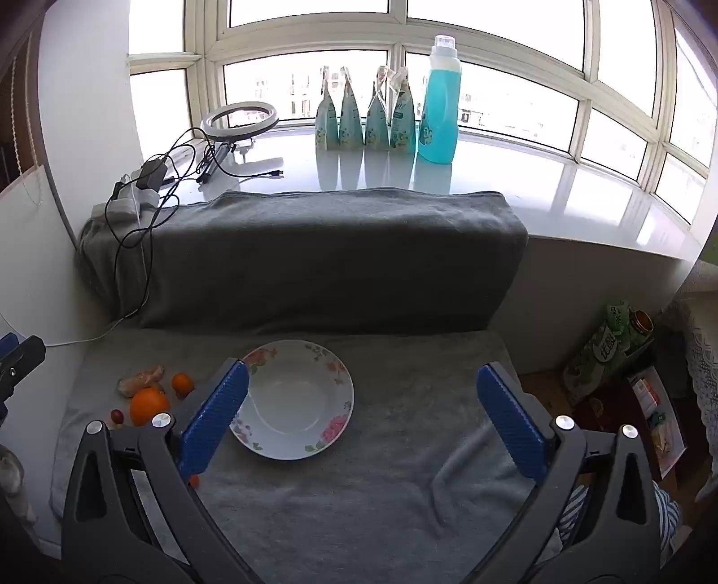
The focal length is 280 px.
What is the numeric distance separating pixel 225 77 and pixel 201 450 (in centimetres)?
120.9

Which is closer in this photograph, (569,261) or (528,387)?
(569,261)

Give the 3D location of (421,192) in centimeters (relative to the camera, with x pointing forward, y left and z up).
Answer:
(45.0, -10.5, 15.7)

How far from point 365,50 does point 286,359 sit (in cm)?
102.9

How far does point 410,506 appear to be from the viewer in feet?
0.801

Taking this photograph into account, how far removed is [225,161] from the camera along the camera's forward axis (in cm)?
58.4

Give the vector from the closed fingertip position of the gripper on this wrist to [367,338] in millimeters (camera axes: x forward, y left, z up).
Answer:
(310, -10, -52)

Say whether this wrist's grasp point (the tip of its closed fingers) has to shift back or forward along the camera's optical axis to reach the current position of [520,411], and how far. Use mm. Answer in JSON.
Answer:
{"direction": "back", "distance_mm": 57}

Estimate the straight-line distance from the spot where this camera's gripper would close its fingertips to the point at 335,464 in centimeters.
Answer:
25.0

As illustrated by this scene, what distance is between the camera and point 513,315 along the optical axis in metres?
0.469

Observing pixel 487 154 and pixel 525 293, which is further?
pixel 487 154

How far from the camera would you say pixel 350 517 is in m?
0.235

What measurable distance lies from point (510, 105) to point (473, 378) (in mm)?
1106

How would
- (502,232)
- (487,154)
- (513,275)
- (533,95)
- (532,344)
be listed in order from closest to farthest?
1. (502,232)
2. (513,275)
3. (532,344)
4. (487,154)
5. (533,95)

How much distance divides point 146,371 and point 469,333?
56.4 cm

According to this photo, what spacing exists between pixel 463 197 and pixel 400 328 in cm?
23.8

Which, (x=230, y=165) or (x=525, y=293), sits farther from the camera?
(x=230, y=165)

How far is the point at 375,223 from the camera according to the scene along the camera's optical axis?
1.129 ft

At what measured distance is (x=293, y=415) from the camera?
13.23 inches

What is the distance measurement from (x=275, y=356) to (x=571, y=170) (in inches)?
43.85

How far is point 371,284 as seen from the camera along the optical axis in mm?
399

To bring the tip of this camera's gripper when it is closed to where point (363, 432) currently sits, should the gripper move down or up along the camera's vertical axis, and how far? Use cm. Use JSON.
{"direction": "down", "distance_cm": 15.8}

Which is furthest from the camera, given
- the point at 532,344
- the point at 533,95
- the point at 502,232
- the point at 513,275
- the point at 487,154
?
the point at 533,95

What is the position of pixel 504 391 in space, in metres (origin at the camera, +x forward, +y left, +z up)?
(0.084, -0.052, -0.039)

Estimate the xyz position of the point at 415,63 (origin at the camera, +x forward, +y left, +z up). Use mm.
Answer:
(763, -202, 807)

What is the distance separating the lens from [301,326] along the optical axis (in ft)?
1.491

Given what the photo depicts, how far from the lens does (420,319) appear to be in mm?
445
